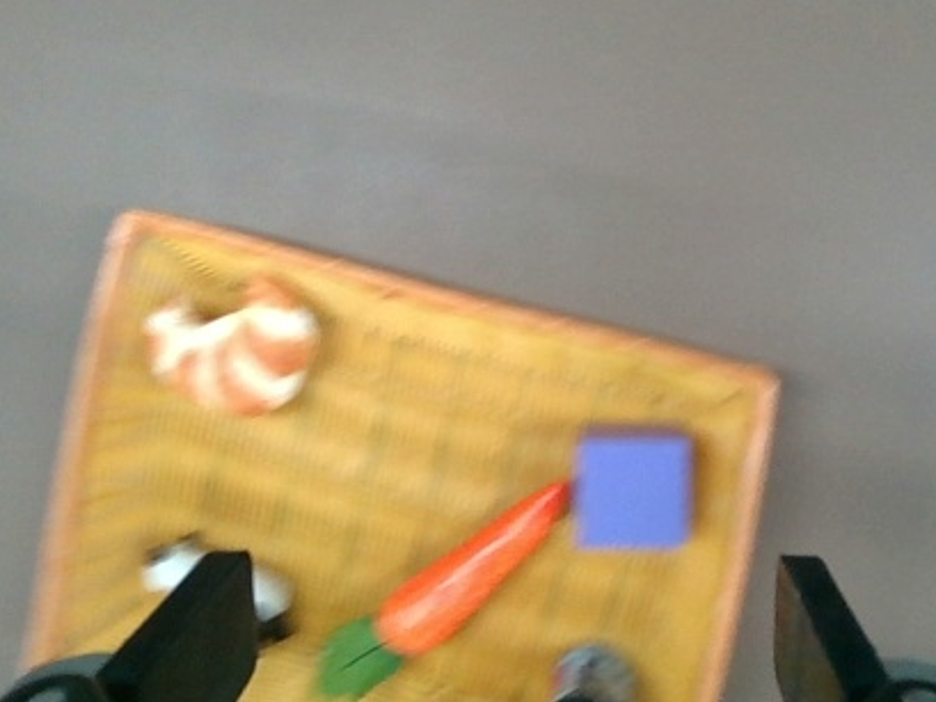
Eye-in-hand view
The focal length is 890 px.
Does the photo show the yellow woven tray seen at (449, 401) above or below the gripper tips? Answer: In the photo, the yellow woven tray seen at (449, 401) is above the gripper tips.
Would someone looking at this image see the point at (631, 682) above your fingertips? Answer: No.
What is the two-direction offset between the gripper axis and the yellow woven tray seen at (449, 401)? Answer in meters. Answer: The gripper should go 0.067 meters left and 0.054 meters down.
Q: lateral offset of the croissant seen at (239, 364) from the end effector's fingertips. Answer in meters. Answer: Approximately 0.187 meters left.
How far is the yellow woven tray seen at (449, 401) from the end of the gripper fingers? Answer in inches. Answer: Estimated at 16.0 inches.
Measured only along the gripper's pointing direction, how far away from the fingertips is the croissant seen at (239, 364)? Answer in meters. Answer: Roughly 0.359 meters ahead of the tips.
